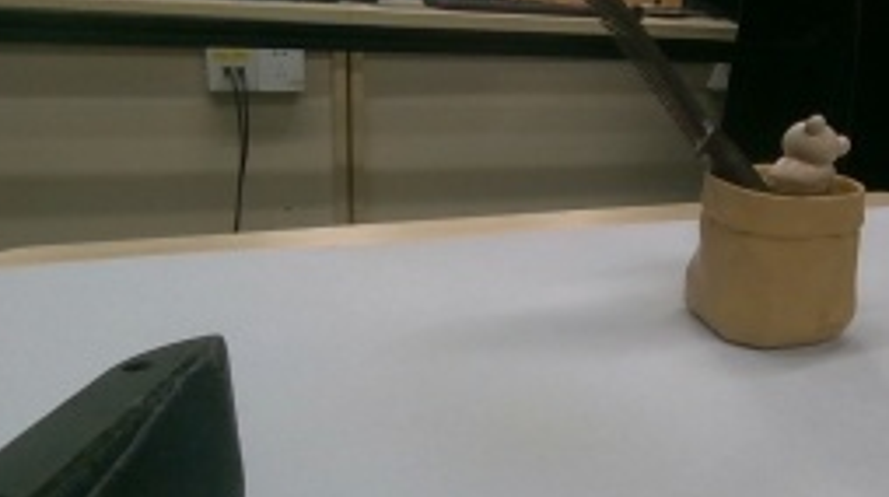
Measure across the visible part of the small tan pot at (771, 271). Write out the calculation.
True size ≈ 7.9 cm
Opposite edges: (691, 260), (855, 260)
Size in the image = 855 - 691 = 164 px
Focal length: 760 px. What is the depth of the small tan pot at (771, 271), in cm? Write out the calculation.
Distance from the camera = focal length × true size / size in the image = 760 × 7.9 / 164 = 36.6 cm
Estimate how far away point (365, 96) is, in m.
1.504
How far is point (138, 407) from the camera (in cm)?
7.0
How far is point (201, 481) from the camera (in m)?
0.079
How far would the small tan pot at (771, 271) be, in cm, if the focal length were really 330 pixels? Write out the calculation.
Distance from the camera = focal length × true size / size in the image = 330 × 7.9 / 164 = 15.9 cm
